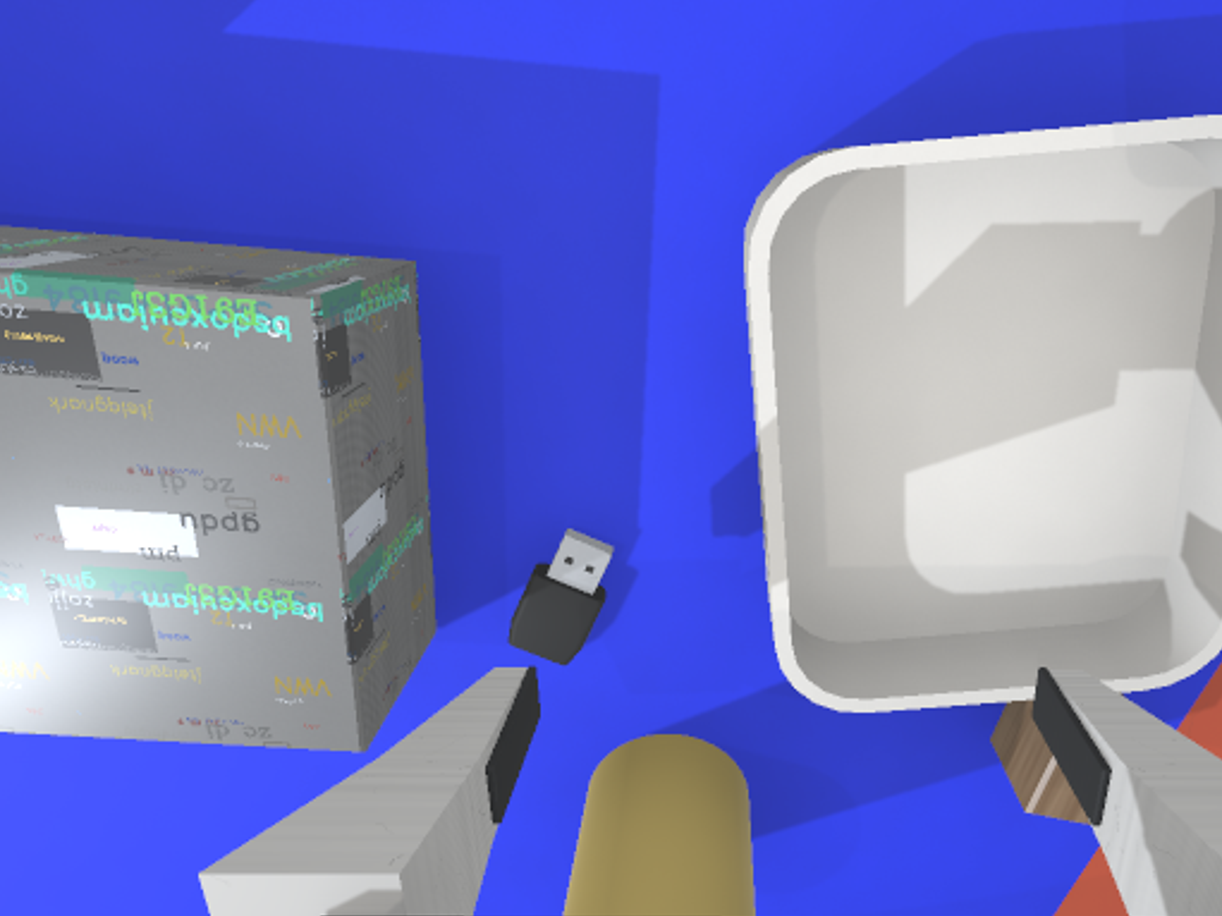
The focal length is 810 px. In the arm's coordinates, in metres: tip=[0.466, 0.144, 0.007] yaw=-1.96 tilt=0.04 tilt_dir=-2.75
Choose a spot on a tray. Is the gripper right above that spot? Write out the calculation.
Tray: at (1017, 402)
Where the gripper would land: (781, 657)
Error right in the picture ≈ 0.054 m
Error up in the picture ≈ 0.051 m
Picture right, in the arm's axes = (cos(yaw), sin(yaw)) = (cos(-1.96), sin(-1.96)) = (-0.379, -0.925)
Picture up, in the arm's axes = (-sin(yaw), cos(yaw)) = (0.925, -0.379)
Move = error right * picture right + error up * picture up = 0.054 * (-0.379, -0.925) + 0.051 * (0.925, -0.379) = (0.027, -0.069) m
New position = tip + move = (0.466, 0.144) + (0.027, -0.069) = (0.493, 0.075) m
Length of the move = sqrt(0.027^2 + (-0.069)^2) = 0.074 m
Lined up (within 0.02 m)? 0.074 >= 0.02, so no
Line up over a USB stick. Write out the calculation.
USB stick: at (563, 601)
Where the gripper would land: (781, 657)
Error right in the picture ≈ -0.051 m
Error up in the picture ≈ 0.004 m
Picture right, in the arm's axes = (cos(yaw), sin(yaw)) = (cos(-1.96), sin(-1.96)) = (-0.379, -0.925)
Picture up, in the arm's axes = (-sin(yaw), cos(yaw)) = (0.925, -0.379)
Move = error right * picture right + error up * picture up = -0.051 * (-0.379, -0.925) + 0.004 * (0.925, -0.379) = (0.023, 0.046) m
New position = tip + move = (0.466, 0.144) + (0.023, 0.046) = (0.489, 0.190) m
Length of the move = sqrt(0.023^2 + 0.046^2) = 0.051 m
Lined up to begin with (within 0.02 m)? 0.051 >= 0.02, so no
